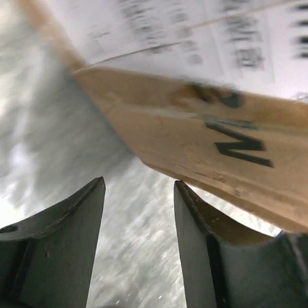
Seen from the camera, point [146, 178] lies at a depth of 197 millimeters.
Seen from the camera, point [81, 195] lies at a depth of 111 millimeters.
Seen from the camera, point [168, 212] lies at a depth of 216 millimeters.
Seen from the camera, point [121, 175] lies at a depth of 186 millimeters.
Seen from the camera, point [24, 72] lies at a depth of 141 millimeters.
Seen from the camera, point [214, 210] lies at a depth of 97 millimeters.
